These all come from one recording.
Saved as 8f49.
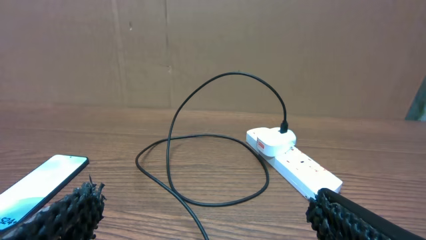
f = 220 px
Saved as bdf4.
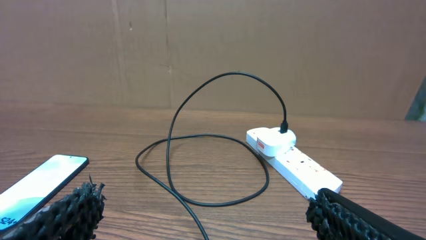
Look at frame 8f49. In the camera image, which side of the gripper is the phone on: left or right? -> Left
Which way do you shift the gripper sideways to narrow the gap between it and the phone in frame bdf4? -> Left
